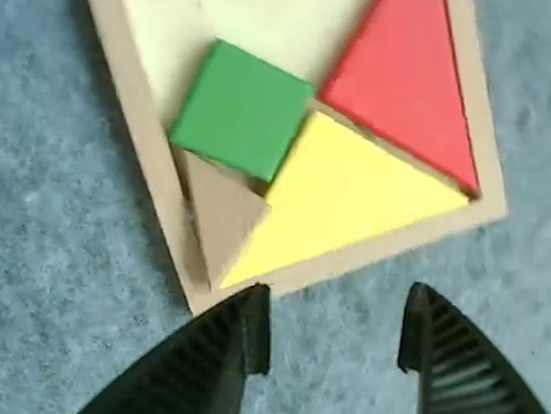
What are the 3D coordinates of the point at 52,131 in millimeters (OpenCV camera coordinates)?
(-67, -23, 172)

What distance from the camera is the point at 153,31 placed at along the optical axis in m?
0.170

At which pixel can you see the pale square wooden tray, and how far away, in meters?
(119, 22), 0.161 meters

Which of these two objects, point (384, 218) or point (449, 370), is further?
point (384, 218)

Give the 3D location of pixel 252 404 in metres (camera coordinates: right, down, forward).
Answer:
(-0.008, 0.071, 0.203)

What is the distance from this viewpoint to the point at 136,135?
0.169m

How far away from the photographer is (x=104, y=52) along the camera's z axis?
170 millimetres

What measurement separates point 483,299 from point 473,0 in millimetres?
113

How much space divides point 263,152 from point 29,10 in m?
0.078

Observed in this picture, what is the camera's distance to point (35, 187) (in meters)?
0.174

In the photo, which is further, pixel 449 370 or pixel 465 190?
pixel 465 190

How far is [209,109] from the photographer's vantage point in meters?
0.170

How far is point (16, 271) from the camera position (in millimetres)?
178

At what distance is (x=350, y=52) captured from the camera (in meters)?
0.176

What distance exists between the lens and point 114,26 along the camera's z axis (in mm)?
161

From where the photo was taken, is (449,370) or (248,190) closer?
(449,370)

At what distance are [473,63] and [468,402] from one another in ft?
0.439

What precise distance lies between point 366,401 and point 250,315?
119 mm
